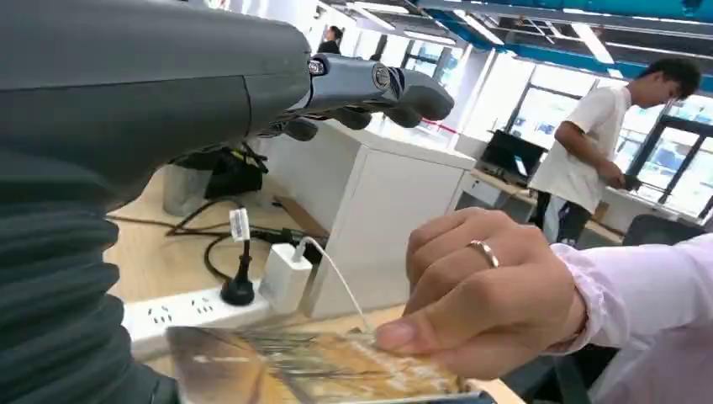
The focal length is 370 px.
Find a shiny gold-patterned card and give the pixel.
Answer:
(319, 374)

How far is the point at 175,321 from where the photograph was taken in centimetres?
33.4

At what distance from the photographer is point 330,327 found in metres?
0.441

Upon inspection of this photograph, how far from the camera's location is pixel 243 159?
73.8 centimetres
